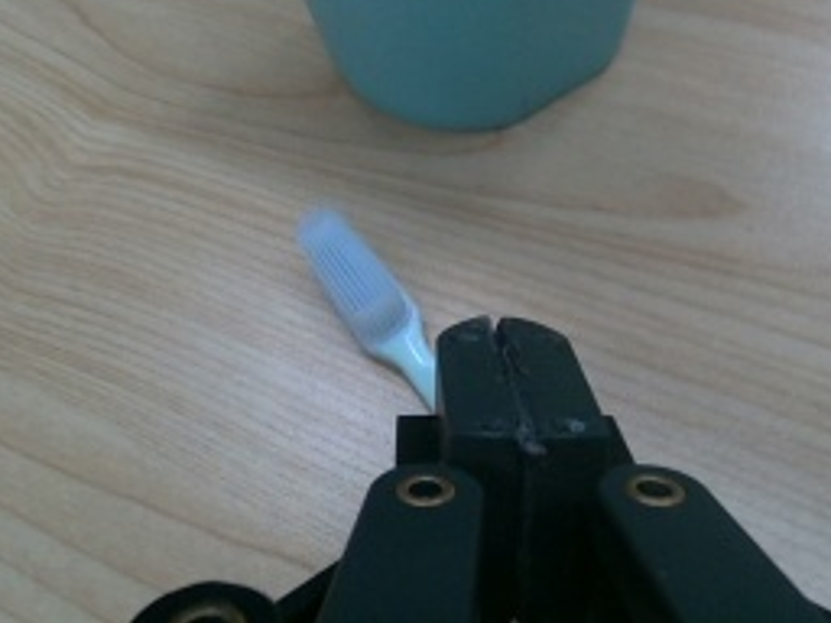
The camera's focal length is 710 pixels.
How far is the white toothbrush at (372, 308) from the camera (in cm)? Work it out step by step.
Actual size: about 1.3 cm
Endpoints: (349, 326), (404, 286)
Size in pixels = sqrt((404 - 349)^2 + (326 - 286)^2) = 68 px
Depth = focal length * actual size / size in pixels = 710 * 1.3 / 68 = 13.6 cm
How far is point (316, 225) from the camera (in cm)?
14.5
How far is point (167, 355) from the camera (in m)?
0.137
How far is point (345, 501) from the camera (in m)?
0.119
